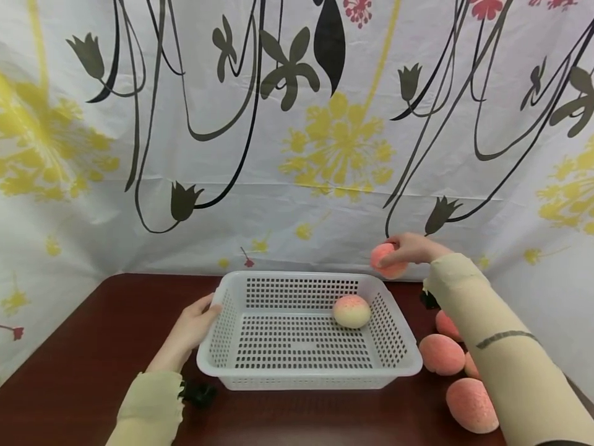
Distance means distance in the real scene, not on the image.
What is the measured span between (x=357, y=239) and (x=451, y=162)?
0.277 m

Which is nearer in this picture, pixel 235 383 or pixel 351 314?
pixel 235 383

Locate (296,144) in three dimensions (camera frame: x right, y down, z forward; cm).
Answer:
(-0.2, -18.1, 61.6)

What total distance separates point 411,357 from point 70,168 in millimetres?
696

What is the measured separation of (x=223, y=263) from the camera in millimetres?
750

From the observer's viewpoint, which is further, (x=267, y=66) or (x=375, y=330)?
(x=375, y=330)

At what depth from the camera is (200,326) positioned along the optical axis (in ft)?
1.542

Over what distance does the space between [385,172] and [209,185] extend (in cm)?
38.2

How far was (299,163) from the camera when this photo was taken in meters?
0.641

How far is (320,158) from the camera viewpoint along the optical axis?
2.072 feet

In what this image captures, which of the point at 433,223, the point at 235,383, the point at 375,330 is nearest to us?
the point at 235,383

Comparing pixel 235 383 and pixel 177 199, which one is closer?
pixel 235 383

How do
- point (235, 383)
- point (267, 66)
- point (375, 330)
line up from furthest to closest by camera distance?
point (375, 330) > point (267, 66) > point (235, 383)

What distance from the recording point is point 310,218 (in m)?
0.706

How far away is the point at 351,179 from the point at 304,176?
10.6 cm

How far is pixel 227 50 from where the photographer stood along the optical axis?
1.649ft

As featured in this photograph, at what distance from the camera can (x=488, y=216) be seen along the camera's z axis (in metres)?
0.715

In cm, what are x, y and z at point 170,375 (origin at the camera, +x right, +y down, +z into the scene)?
(-16.6, 22.4, 39.4)

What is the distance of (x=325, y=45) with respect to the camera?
0.528m

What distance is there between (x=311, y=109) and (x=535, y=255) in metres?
0.613

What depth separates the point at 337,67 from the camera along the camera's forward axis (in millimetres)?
547

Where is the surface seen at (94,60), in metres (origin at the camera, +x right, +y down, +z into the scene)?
(-0.334, -0.299, 0.494)

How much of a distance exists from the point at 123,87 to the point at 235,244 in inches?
16.18
